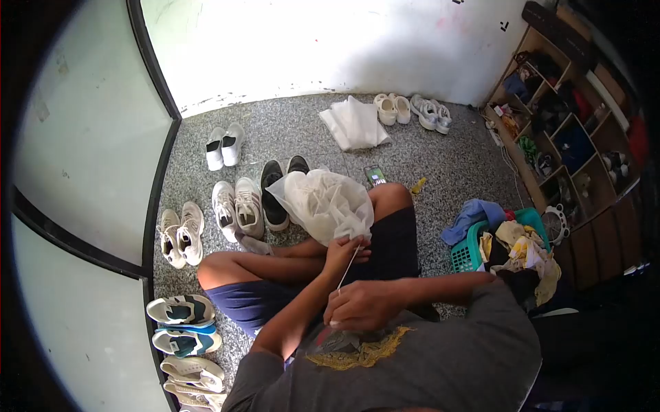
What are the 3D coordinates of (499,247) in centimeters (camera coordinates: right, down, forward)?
(59.9, 14.4, 58.1)

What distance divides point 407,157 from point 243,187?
781 mm

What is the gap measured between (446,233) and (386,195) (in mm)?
397

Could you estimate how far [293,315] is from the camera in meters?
0.392

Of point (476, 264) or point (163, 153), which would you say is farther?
point (163, 153)

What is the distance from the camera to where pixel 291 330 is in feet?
1.258

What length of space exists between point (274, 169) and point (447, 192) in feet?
2.658

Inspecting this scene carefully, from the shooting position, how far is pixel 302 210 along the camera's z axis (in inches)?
24.64

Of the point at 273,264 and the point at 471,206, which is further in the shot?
the point at 471,206

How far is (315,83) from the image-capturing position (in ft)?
3.503

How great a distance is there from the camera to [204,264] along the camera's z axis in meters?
0.474

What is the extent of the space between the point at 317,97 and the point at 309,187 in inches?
30.35

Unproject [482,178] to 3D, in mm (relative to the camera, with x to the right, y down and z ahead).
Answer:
(884, -178, 1017)

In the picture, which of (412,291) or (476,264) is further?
(476,264)

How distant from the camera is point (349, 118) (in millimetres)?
973

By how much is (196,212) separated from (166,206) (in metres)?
0.236

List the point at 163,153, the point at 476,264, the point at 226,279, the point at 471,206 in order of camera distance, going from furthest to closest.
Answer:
1. the point at 163,153
2. the point at 471,206
3. the point at 476,264
4. the point at 226,279

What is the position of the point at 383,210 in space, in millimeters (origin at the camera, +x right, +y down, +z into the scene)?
(148, 5, 616)

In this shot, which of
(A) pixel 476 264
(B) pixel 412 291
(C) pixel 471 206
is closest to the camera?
(B) pixel 412 291

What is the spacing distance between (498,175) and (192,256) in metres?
1.686

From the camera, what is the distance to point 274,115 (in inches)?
40.64

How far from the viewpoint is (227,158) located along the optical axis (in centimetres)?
81.6

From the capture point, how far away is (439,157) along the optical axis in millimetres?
1036
